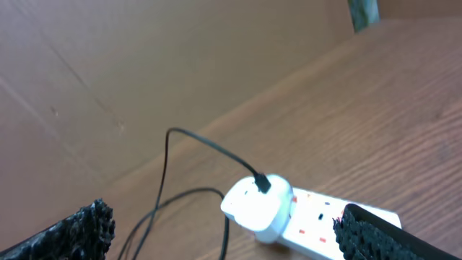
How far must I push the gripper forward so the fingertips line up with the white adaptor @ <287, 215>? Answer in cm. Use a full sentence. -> The white adaptor @ <287, 215> lies ahead of the gripper tips, along the gripper axis, by 11.8 cm.
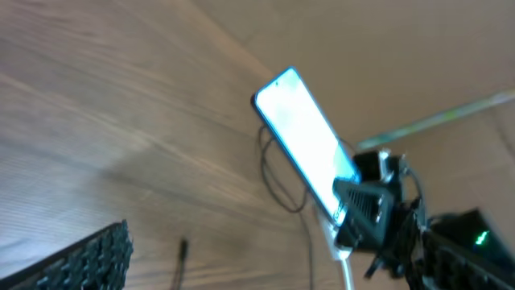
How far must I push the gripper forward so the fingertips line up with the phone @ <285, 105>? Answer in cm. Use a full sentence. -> The phone @ <285, 105> lies ahead of the gripper tips, along the gripper axis, by 17.0 cm.
